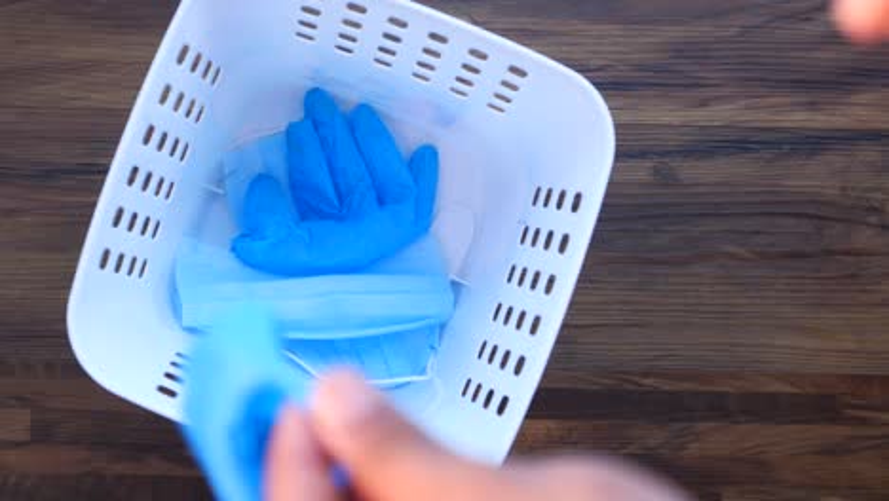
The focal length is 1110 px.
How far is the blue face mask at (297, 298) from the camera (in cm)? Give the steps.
Edge pixels: (176, 289), (453, 289)
True size ≈ 24.1 cm
Size in pixels = 453 − 176 = 277 px
Distance = focal length × true size ÷ size in pixels = 1110 × 24.1 ÷ 277 = 96.6 cm
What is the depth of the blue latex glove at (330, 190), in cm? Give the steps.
Edge pixels: (372, 107), (266, 272)
True size ≈ 17.6 cm
Size in pixels = √((372 − 266)² + (272 − 107)²) = 196 px
Distance = focal length × true size ÷ size in pixels = 1110 × 17.6 ÷ 196 = 99.7 cm
